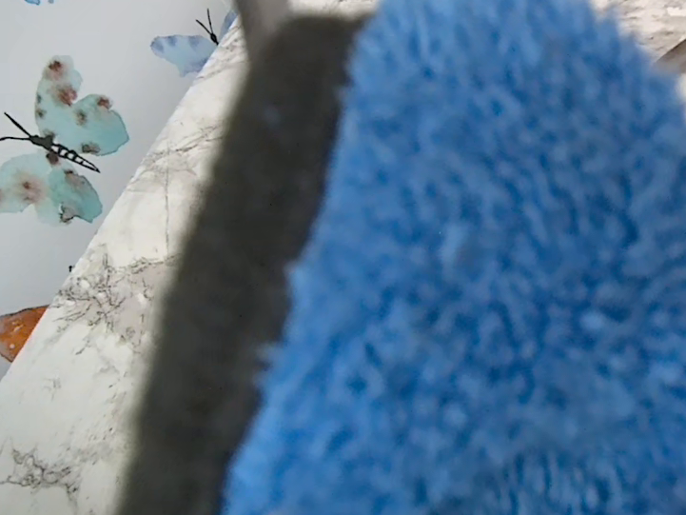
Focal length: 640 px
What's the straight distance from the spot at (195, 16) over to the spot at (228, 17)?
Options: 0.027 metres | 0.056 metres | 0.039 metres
0.039 metres
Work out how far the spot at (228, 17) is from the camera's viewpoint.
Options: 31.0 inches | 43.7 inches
31.0 inches
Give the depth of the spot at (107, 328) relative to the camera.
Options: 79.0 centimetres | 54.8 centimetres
54.8 centimetres
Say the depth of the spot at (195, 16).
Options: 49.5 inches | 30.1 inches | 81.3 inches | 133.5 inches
30.1 inches
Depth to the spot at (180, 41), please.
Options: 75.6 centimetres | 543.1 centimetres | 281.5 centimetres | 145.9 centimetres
75.6 centimetres
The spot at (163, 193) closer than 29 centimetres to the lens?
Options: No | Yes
No
